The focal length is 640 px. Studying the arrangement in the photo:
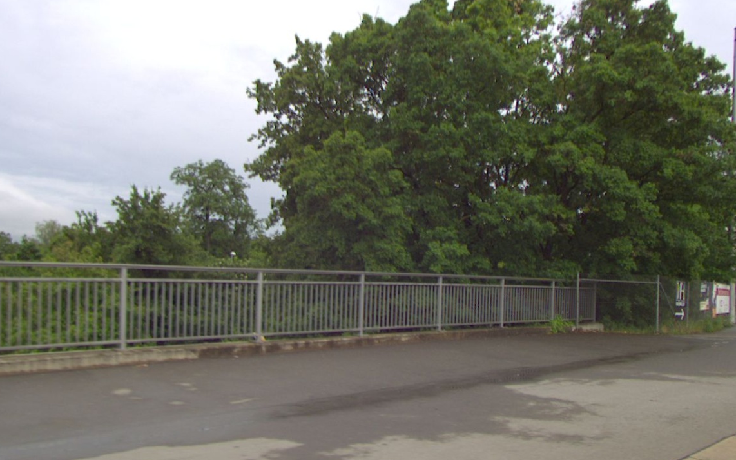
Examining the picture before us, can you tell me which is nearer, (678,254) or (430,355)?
(430,355)

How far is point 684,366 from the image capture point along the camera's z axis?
10.5 meters

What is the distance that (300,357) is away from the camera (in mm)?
9618

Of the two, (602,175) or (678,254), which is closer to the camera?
(602,175)

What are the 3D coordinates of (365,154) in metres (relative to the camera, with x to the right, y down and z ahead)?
(-0.09, -1.85, 16.52)

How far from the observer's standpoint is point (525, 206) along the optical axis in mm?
16489

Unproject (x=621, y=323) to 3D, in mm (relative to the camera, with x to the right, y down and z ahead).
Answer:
(7163, 2583, 18815)

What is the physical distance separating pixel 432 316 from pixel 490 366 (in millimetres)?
6516

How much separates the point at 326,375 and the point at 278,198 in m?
15.6

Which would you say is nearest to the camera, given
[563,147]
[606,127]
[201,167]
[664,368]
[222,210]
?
[664,368]

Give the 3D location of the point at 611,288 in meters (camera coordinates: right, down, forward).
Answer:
(6.94, 1.63, 19.02)

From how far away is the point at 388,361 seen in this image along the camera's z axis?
9781 millimetres

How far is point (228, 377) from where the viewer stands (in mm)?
7783

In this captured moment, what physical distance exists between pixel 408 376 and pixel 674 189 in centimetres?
1324

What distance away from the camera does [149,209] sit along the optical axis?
3473 centimetres

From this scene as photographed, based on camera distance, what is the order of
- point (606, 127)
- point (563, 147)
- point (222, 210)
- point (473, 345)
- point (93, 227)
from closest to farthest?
1. point (473, 345)
2. point (563, 147)
3. point (606, 127)
4. point (93, 227)
5. point (222, 210)

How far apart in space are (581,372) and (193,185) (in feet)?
216

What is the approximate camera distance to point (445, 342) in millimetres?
12547

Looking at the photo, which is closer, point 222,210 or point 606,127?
point 606,127

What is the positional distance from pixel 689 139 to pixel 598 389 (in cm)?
1459

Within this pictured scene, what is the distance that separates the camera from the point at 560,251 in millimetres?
21748

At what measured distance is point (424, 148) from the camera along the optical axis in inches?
695

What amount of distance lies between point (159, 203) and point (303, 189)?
24402mm
